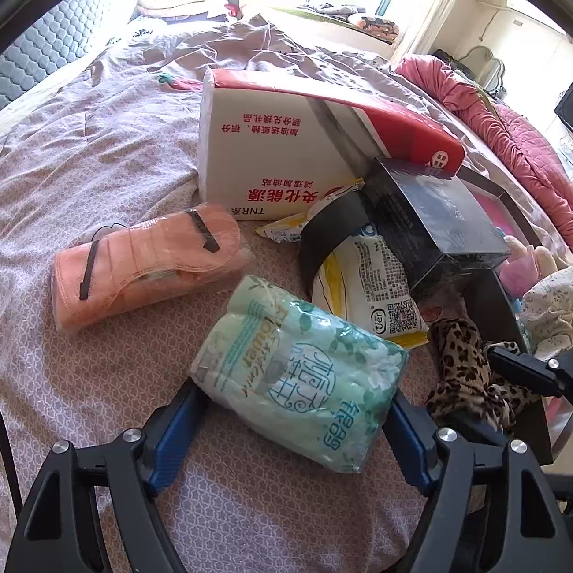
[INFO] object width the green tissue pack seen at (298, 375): 5cm.
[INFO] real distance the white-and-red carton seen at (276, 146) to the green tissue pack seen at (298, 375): 11cm.
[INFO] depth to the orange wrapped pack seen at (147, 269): 10cm.
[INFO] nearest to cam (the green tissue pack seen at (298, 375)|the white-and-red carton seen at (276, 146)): The green tissue pack.
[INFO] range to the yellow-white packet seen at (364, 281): 12cm.
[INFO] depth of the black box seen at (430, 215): 11cm.
